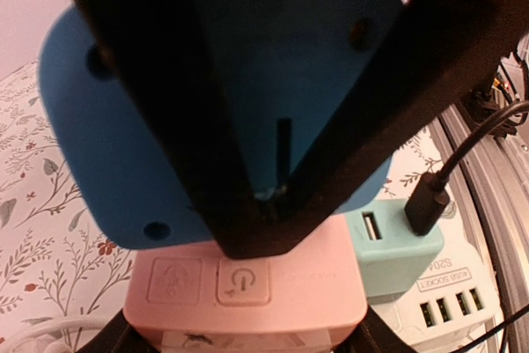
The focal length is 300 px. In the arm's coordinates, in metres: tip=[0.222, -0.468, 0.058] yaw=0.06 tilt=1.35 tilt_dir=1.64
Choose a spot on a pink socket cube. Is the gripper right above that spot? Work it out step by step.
Pink socket cube: at (205, 307)
Where the gripper would land: (245, 303)
Gap right in the picture ≈ -0.008 m
Gap up in the picture ≈ -0.015 m
Picture right, in the arm's axes = (cos(yaw), sin(yaw)) = (cos(0.06), sin(0.06)) = (0.998, 0.060)
Picture up, in the arm's axes = (-sin(yaw), cos(yaw)) = (-0.060, 0.998)
Move = gap right × picture right + gap up × picture up = -0.008 × (0.998, 0.060) + (-0.015) × (-0.060, 0.998) = (-0.007, -0.015) m
New position = tip + move = (0.222, -0.468) + (-0.007, -0.015) = (0.215, -0.483) m
Distance to move = √((-0.007)² + (-0.015)²) = 0.017 m
Lined up (within 0.02 m)? 0.017 < 0.02, so yes
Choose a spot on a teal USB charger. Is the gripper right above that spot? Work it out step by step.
Teal USB charger: at (394, 256)
Where the gripper would land: (245, 303)
Gap right in the picture ≈ 0.047 m
Gap up in the picture ≈ 0.004 m
Picture right, in the arm's axes = (cos(yaw), sin(yaw)) = (cos(0.06), sin(0.06)) = (0.998, 0.060)
Picture up, in the arm's axes = (-sin(yaw), cos(yaw)) = (-0.060, 0.998)
Move = gap right × picture right + gap up × picture up = 0.047 × (0.998, 0.060) + 0.004 × (-0.060, 0.998) = (0.047, 0.007) m
New position = tip + move = (0.222, -0.468) + (0.047, 0.007) = (0.269, -0.461) m
Distance to move = √(0.047² + 0.007²) = 0.048 m
Lined up (within 0.02 m)? 0.048 ≥ 0.02, so no
